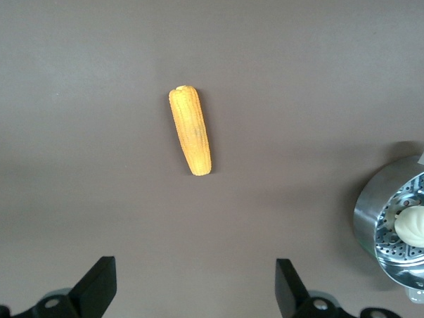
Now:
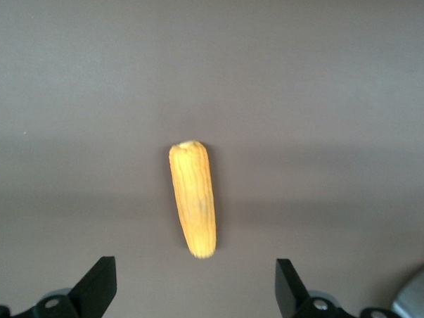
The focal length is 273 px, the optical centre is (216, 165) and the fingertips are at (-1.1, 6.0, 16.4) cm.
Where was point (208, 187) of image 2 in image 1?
[201, 118]
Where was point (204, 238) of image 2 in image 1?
[201, 159]
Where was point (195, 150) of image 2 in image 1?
[187, 90]
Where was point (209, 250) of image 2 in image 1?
[206, 168]
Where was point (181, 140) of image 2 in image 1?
[177, 87]
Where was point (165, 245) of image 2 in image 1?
[173, 172]
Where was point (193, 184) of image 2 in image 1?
[189, 115]
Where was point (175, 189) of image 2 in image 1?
[175, 122]
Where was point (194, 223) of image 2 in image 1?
[192, 147]
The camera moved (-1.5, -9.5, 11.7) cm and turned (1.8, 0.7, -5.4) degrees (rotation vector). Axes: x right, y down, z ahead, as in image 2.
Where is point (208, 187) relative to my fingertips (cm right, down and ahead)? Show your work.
Same point in image 1: (201, 118)
Lens distortion: small
Without the rotation = (201, 118) rotated by (-1.8, -0.7, 5.4) degrees = (202, 125)
Disparity in y = 125 - 187 = -62 px
Pixels from centre = 125 - 165 = -40 px
Depth = (focal length · move down - pixels from centre · move ahead) / disparity = (273 · (-9.5) - (-40) · 11.7) / (-62) = (-2593.5 - (-468)) / (-62) = -2125.5 / (-62) = 34.3 cm
Right of the camera = (x - centre x) · depth / focal length = (208 - 216) · 34.3 / 273 = -1.0 cm
Down from the camera = (y - centre y) · depth / focal length = (187 - 165) · 34.3 / 273 = 2.8 cm
From the fingertips = (right, down, depth) - fingertips = (-1.0, 2.8, 34.3) - (-1.1, 6.0, 16.4) = (0.1, -3.2, 17.9) cm
Between the fingers? no
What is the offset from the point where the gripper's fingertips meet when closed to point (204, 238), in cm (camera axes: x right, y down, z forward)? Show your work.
Same point in image 1: (201, 159)
Lens distortion: small
Without the rotation = (201, 159) rotated by (-1.8, -0.7, 5.4) degrees = (198, 166)
Disparity in y = 166 - 238 = -72 px
Pixels from centre = 166 - 165 = 1 px
Depth = (focal length · move down - pixels from centre · move ahead) / disparity = (273 · (-9.5) - 1 · 11.7) / (-72) = (-2593.5 - 11.7) / (-72) = -2605.2 / (-72) = 36.2 cm
Right of the camera = (x - centre x) · depth / focal length = (204 - 216) · 36.2 / 273 = -1.6 cm
Down from the camera = (y - centre y) · depth / focal length = (238 - 165) · 36.2 / 273 = 9.7 cm
From the fingertips = (right, down, depth) - fingertips = (-1.6, 9.7, 36.2) - (-1.1, 6.0, 16.4) = (-0.5, 3.7, 19.8) cm
Between the fingers? no
